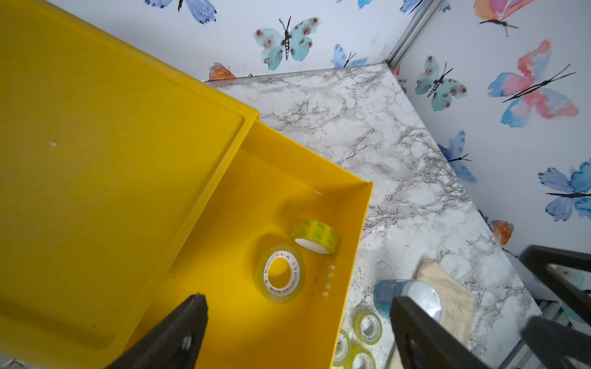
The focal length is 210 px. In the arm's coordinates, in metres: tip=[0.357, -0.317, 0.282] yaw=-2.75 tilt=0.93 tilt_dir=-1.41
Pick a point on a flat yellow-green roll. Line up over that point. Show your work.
Flat yellow-green roll: pixel (280, 272)
Where the gripper would land: (266, 297)
Offset right in the picture ≈ 0.013 m
Offset up in the picture ≈ 0.018 m
Picture right, in the arm's axes = (cos(yaw), sin(yaw)) = (cos(-2.75), sin(-2.75)) = (-0.924, -0.382)
Picture up, in the arm's axes = (-sin(yaw), cos(yaw)) = (0.382, -0.924)
Move = offset right × picture right + offset up × picture up = 0.013 × (-0.924, -0.382) + 0.018 × (0.382, -0.924) = (-0.005, -0.022) m
Goal = tip + move = (0.357, -0.317) + (-0.005, -0.022) = (0.352, -0.339) m
Distance to move = √((-0.005)² + (-0.022)²) = 0.023 m
Lined up to begin with (within 0.02 m)? 0.023 ≥ 0.02, so no
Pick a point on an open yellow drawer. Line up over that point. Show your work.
Open yellow drawer: pixel (357, 229)
Where the gripper would land: (266, 297)
Offset right in the picture ≈ 0.070 m
Offset up in the picture ≈ 0.050 m
Picture right, in the arm's axes = (cos(yaw), sin(yaw)) = (cos(-2.75), sin(-2.75)) = (-0.924, -0.382)
Picture up, in the arm's axes = (-sin(yaw), cos(yaw)) = (0.382, -0.924)
Move = offset right × picture right + offset up × picture up = 0.070 × (-0.924, -0.382) + 0.050 × (0.382, -0.924) = (-0.046, -0.073) m
Goal = tip + move = (0.357, -0.317) + (-0.046, -0.073) = (0.311, -0.390) m
Distance to move = √((-0.046)² + (-0.073)²) = 0.086 m
Lined up to begin with (within 0.02 m)? 0.086 ≥ 0.02, so no
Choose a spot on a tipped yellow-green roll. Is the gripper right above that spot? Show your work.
Tipped yellow-green roll: pixel (315, 236)
Where the gripper would land: (266, 297)
Offset right in the picture ≈ 0.037 m
Offset up in the picture ≈ 0.047 m
Picture right, in the arm's axes = (cos(yaw), sin(yaw)) = (cos(-2.75), sin(-2.75)) = (-0.924, -0.382)
Picture up, in the arm's axes = (-sin(yaw), cos(yaw)) = (0.382, -0.924)
Move = offset right × picture right + offset up × picture up = 0.037 × (-0.924, -0.382) + 0.047 × (0.382, -0.924) = (-0.016, -0.058) m
Goal = tip + move = (0.357, -0.317) + (-0.016, -0.058) = (0.341, -0.375) m
Distance to move = √((-0.016)² + (-0.058)²) = 0.060 m
Lined up (within 0.02 m)? 0.060 ≥ 0.02, so no
